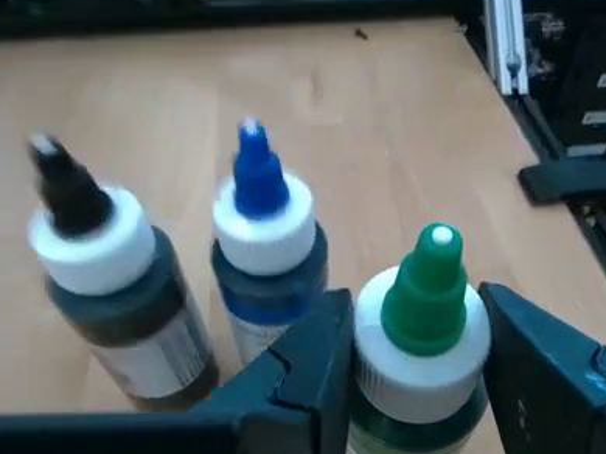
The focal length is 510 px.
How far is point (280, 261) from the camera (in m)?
0.133
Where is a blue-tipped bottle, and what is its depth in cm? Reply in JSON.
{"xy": [269, 244], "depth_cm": 12.8}
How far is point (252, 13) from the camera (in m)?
0.373
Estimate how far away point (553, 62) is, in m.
0.436
